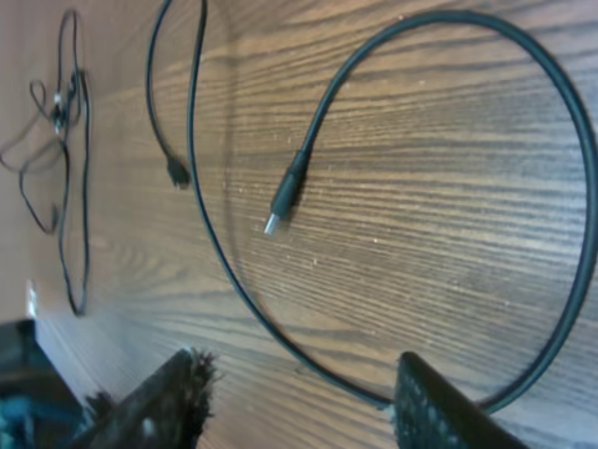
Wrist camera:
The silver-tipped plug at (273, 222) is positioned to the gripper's left.
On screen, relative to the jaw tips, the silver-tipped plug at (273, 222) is higher.
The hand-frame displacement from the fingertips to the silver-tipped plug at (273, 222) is 2.0 cm to the left, 2.3 cm down and 13.5 cm forward.
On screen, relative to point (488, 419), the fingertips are higher.
